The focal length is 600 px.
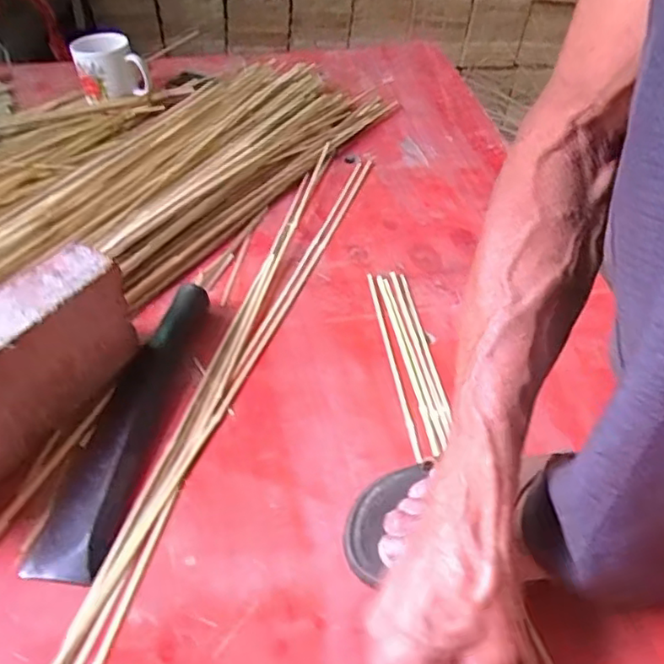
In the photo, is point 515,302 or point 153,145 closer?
point 515,302

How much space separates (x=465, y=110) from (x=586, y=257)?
0.65m

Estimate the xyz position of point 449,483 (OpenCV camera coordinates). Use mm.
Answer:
(65, 84, 333)

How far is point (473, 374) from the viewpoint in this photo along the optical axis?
34.2 cm

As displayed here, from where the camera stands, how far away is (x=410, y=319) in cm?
60.7

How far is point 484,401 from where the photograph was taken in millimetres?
334

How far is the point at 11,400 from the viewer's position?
437mm

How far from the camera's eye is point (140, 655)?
1.259 feet

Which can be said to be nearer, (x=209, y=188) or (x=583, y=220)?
(x=583, y=220)

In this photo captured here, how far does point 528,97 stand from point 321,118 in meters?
1.36

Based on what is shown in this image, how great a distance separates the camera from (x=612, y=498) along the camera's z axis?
27.2 centimetres

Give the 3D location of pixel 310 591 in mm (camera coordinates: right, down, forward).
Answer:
(-15, 181, 422)

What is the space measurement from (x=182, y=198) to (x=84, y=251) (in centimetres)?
20.0

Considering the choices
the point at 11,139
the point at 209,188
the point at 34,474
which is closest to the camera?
the point at 34,474

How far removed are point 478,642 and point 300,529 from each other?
0.17 metres

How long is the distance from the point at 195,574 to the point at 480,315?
10.42 inches

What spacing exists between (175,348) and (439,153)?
0.47 meters

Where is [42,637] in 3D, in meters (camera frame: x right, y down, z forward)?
(-0.186, 0.196, 0.389)

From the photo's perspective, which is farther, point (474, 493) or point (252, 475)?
point (252, 475)

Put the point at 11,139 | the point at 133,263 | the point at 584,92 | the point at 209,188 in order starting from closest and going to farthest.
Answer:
the point at 584,92 < the point at 133,263 < the point at 209,188 < the point at 11,139

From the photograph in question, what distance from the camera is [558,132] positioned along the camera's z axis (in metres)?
0.34

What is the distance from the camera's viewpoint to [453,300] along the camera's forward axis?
0.62m

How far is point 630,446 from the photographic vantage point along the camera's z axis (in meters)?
0.24
